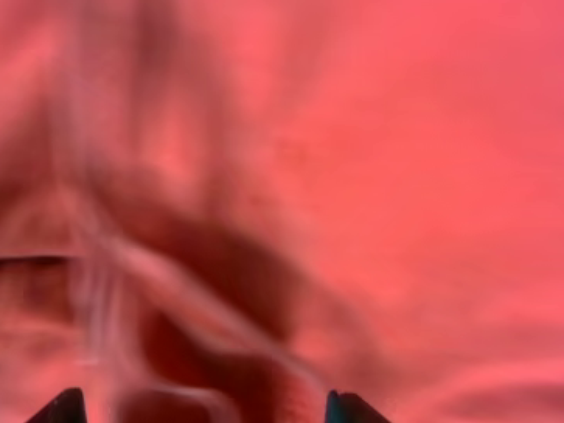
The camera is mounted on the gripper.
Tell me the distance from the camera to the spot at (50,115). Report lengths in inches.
4.7 inches.
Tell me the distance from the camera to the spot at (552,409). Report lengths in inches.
5.3 inches.
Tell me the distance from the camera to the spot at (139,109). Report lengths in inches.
4.6 inches.
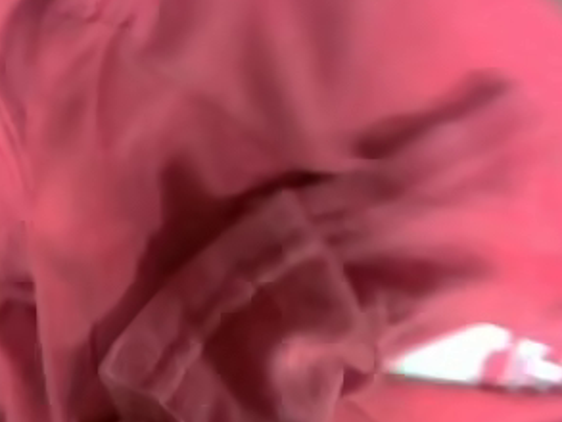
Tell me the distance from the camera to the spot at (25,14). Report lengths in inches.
4.5 inches.
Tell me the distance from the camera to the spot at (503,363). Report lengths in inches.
9.9 inches.
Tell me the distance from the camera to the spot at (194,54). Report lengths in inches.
5.4 inches.
